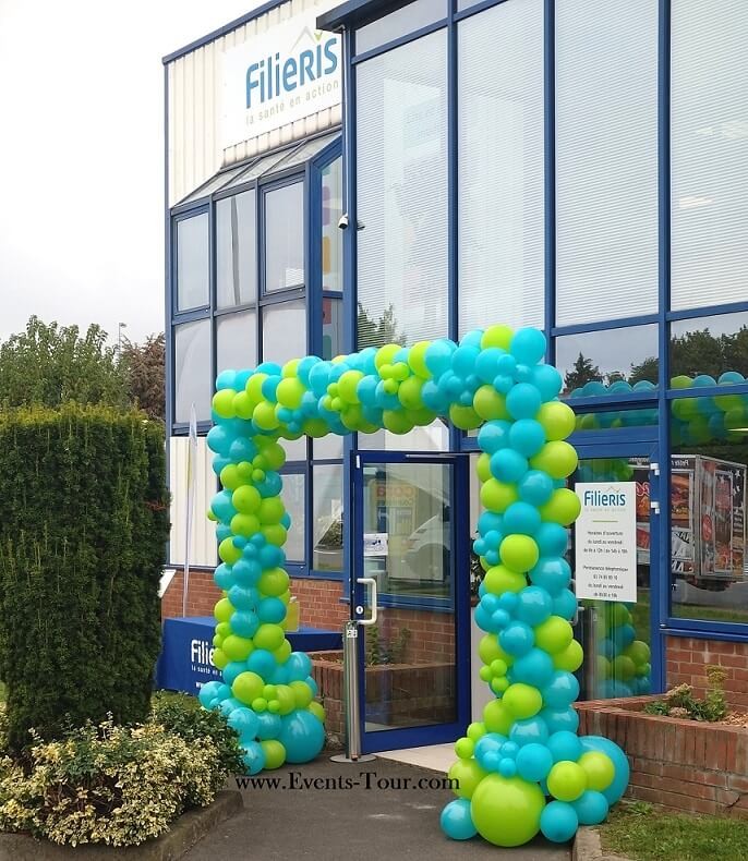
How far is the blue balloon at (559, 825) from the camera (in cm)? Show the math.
Endpoints: (558, 801), (558, 843)
Real size ~ 22.3 cm
Size in pixels = 843 - 801 = 42 px
Focal length ~ 1330 px
Depth = focal length * real size / size in pixels = 1330 * 22.3 / 42 = 706.2 cm
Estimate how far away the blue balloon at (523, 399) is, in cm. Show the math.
Endpoints: (523, 382), (523, 419)
Real size ~ 19.9 cm
Size in pixels = 419 - 382 = 37 px
Depth = focal length * real size / size in pixels = 1330 * 19.9 / 37 = 715.3 cm
